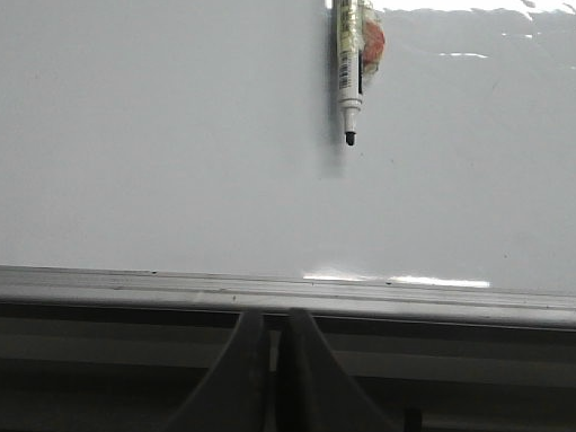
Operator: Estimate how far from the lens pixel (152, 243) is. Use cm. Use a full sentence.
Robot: The camera is separated from pixel (152, 243) by 32.6cm.
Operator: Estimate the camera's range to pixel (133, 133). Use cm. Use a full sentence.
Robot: Pixel (133, 133) appears at a camera distance of 33.9cm.
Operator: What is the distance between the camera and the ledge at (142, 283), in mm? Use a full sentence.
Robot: Measured from the camera, the ledge at (142, 283) is 320mm away.
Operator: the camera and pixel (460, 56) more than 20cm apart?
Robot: yes
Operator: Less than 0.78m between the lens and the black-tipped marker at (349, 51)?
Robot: yes
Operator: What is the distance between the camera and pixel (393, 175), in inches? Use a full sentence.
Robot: Seen from the camera, pixel (393, 175) lies at a depth of 13.3in.
